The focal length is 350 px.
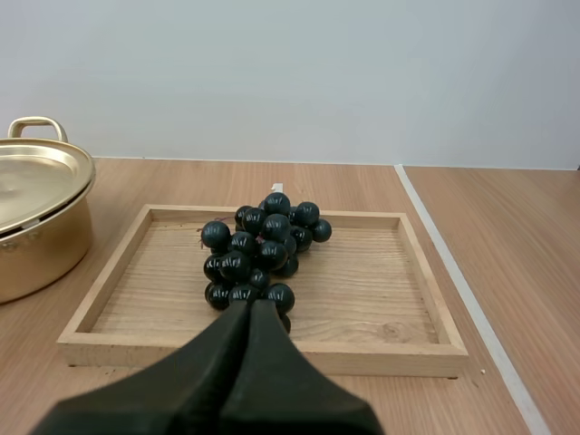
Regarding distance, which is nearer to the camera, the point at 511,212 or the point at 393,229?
the point at 393,229

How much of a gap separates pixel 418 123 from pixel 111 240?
38.9 centimetres

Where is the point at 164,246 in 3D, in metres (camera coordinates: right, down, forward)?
(-0.118, 0.023, 0.324)

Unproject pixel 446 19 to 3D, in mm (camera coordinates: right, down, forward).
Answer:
(171, -223, 385)

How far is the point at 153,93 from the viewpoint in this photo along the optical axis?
1.426ft

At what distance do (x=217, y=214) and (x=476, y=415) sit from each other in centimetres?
26.2

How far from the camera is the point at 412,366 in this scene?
229 millimetres

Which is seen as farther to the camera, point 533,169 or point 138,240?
point 533,169

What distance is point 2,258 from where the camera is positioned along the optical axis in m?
0.246

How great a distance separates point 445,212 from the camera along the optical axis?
398 millimetres

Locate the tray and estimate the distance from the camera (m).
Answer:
[127,281], 0.287 m

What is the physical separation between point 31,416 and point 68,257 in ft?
0.416

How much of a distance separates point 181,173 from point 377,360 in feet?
1.115

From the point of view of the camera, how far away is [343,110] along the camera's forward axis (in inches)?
17.56

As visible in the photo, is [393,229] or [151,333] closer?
[151,333]

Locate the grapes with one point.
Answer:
(261, 250)

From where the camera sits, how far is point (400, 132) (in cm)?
46.3

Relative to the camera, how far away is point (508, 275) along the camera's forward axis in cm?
31.6

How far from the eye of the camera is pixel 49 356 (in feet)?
0.784
